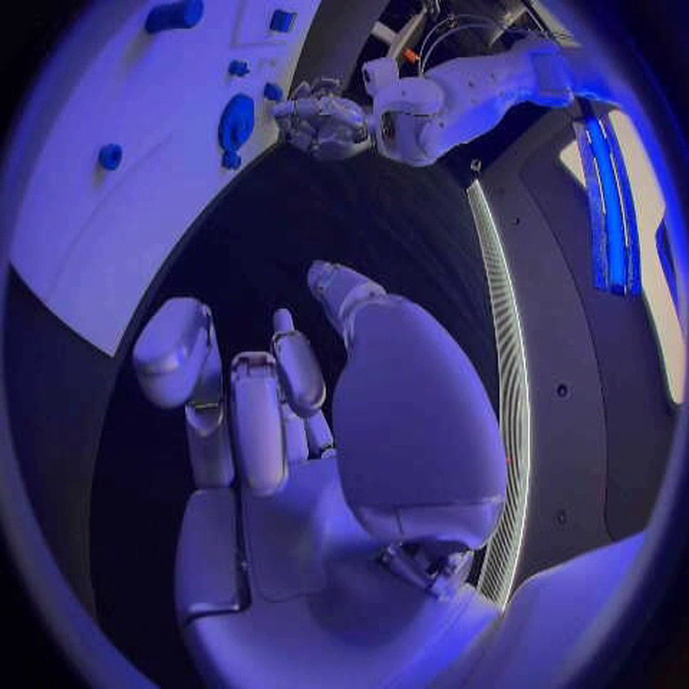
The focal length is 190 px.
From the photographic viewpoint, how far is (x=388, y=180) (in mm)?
1100

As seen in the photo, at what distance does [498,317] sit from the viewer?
130.8cm

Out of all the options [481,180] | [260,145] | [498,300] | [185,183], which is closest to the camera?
[185,183]

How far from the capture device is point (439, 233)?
123.4cm

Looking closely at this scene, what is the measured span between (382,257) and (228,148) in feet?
2.614

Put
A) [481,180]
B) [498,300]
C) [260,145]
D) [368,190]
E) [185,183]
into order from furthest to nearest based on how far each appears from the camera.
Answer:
[481,180] > [498,300] > [368,190] > [260,145] > [185,183]

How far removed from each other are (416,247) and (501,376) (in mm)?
1034

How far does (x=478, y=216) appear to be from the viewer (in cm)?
178.2

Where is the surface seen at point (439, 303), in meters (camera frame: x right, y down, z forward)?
(0.575, -0.188, 1.011)

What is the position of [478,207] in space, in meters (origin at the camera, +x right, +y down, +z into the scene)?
(1.748, -1.381, 1.820)

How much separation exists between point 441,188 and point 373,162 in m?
0.933

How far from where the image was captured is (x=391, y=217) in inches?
38.88

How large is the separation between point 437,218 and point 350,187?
2.634 ft

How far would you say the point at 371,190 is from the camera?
3.197 feet

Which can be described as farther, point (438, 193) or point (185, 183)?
point (438, 193)

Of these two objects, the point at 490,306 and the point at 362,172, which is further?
the point at 490,306

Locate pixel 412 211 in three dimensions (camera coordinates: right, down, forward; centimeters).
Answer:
(48.8, -71.1, 112.3)

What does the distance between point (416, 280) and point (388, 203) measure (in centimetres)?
42.8

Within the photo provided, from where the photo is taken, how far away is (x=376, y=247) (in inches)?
34.38

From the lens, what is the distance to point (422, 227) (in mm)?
1127

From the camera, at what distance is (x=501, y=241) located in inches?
57.38

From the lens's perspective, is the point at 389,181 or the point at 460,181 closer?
the point at 389,181

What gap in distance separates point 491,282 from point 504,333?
457 mm
